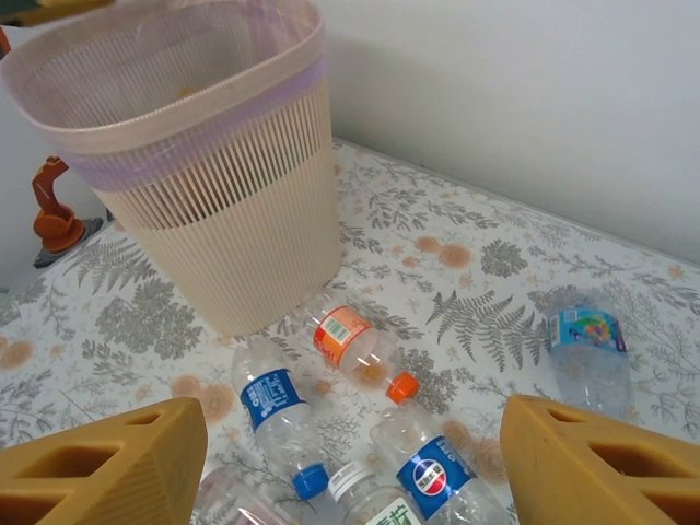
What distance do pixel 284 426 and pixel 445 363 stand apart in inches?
7.22

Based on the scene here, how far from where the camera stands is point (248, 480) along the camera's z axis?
410 mm

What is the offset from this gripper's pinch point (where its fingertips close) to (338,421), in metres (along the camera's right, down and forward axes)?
(-0.014, 0.129, 0.345)

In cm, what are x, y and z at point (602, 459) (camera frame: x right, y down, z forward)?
(3.8, 3.0, 6.5)

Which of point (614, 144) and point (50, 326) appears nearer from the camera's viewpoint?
point (614, 144)

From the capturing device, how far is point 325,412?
446 mm

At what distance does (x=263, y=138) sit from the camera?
1.104 ft

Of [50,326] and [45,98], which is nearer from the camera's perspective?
[45,98]

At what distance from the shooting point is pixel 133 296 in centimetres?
57.7

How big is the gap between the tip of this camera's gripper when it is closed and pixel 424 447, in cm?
29.6

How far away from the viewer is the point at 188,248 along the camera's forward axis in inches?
15.09

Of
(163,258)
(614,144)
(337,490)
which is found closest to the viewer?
(337,490)

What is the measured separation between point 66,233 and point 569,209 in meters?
0.791

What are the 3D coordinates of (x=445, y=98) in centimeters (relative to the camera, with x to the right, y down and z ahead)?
(13.7, -23.7, 62.4)

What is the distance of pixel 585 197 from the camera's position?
0.590 meters

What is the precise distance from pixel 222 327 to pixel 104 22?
0.329 m

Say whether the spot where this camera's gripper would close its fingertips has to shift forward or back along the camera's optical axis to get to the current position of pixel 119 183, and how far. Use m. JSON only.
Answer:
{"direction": "forward", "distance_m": 0.221}

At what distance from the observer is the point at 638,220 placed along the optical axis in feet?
1.861

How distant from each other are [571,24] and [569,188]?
214mm

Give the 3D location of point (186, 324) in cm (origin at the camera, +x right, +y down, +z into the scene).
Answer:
(-20.6, 7.9, 53.8)

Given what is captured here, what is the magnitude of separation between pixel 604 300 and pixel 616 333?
0.086m

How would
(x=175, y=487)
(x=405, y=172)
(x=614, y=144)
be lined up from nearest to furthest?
(x=175, y=487), (x=614, y=144), (x=405, y=172)

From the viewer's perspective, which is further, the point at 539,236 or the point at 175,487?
the point at 539,236

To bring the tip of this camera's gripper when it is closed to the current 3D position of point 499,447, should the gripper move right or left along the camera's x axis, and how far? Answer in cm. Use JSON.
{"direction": "right", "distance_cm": 13.9}

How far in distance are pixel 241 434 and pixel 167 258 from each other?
0.637 ft

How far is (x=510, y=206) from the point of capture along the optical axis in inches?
23.92

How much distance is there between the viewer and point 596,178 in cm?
56.4
